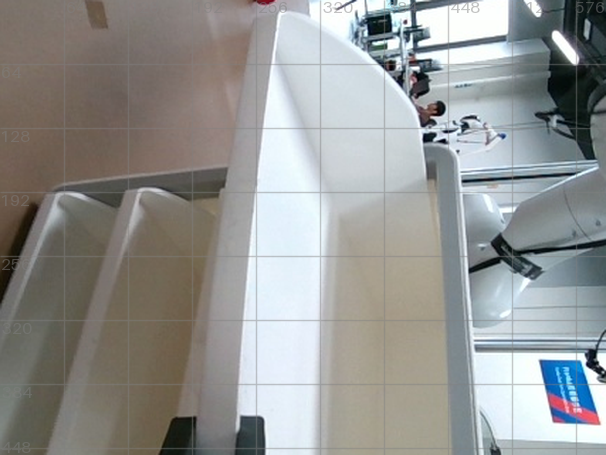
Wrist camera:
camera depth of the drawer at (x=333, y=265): 33.5 centimetres
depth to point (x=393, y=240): 34.8 centimetres
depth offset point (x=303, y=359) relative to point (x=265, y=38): 3.7 centimetres
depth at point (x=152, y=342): 34.5 centimetres
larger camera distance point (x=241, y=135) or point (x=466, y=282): point (x=466, y=282)
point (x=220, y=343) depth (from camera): 15.7 centimetres
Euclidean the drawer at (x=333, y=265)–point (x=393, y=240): 4.2 centimetres
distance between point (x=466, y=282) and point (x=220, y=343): 16.0 centimetres
